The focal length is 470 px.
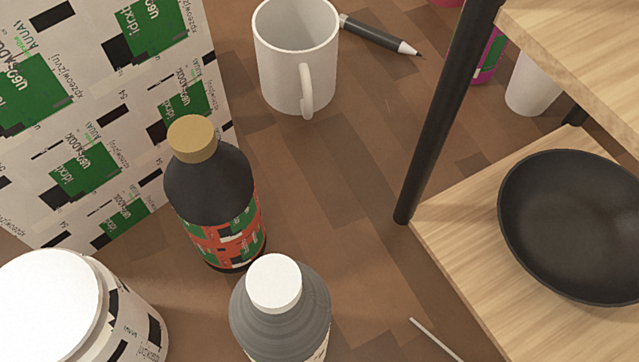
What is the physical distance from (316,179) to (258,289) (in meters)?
0.259

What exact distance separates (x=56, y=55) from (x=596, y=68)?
0.302 metres

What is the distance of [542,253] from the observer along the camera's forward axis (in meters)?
0.448

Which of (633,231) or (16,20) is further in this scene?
(633,231)

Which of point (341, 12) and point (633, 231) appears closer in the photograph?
point (633, 231)

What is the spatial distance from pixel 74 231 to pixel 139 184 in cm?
6.8

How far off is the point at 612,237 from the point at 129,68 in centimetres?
45.5

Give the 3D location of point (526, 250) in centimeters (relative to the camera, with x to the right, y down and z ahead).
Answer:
(19.5, 6.5, 44.7)

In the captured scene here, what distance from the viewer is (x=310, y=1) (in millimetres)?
505

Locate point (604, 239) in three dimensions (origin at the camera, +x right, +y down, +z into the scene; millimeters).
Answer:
(275, 56, 456)

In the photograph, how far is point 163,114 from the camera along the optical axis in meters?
0.394

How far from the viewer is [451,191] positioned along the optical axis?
484mm

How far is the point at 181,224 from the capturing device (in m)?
0.475

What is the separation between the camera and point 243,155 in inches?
14.13

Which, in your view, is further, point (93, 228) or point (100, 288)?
point (93, 228)

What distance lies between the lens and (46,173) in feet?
1.149

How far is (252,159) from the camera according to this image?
51.3cm
